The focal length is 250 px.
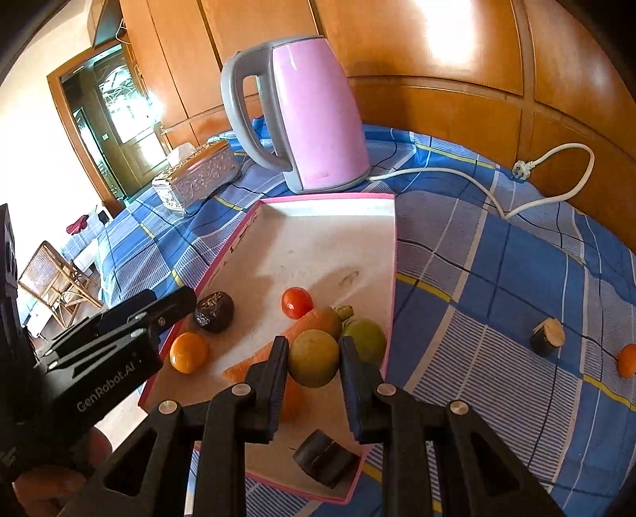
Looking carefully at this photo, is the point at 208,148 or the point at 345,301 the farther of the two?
the point at 208,148

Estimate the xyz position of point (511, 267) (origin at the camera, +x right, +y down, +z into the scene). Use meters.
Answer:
(0.219, -0.012, 0.204)

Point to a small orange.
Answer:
(627, 360)

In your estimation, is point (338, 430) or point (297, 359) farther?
point (338, 430)

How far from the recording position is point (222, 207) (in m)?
0.43

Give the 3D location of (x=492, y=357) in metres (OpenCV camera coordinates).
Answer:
(0.150, 0.067, 0.155)

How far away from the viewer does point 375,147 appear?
0.43 meters

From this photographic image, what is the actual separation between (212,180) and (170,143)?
1029 mm

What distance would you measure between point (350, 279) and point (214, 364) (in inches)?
6.04

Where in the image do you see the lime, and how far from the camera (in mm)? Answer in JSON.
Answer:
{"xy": [366, 338], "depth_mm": 162}

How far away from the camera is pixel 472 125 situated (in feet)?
0.96

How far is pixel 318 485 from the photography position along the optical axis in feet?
0.40

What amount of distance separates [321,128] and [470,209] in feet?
0.72

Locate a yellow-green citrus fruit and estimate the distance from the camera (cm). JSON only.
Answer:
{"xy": [313, 358], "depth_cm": 10.2}

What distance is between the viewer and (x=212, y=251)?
1.073 feet

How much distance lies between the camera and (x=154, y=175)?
10.570 ft

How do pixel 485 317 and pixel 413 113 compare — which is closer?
pixel 485 317

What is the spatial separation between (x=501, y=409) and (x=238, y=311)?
10.15 inches

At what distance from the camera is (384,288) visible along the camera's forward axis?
0.718ft

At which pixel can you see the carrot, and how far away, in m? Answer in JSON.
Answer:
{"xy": [318, 322], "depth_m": 0.179}

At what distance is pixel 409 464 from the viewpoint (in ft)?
0.14
